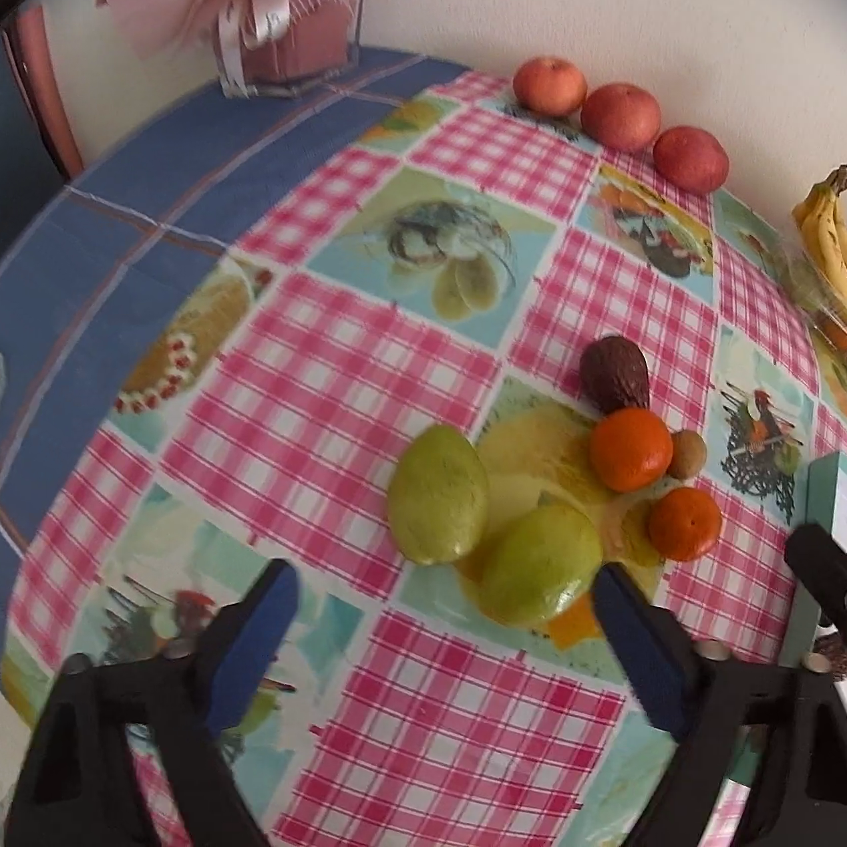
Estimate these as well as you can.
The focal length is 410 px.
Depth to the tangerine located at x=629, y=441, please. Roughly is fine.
0.16 m.
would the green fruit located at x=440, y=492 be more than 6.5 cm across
No.
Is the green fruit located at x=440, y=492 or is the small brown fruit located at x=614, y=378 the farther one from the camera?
The small brown fruit.
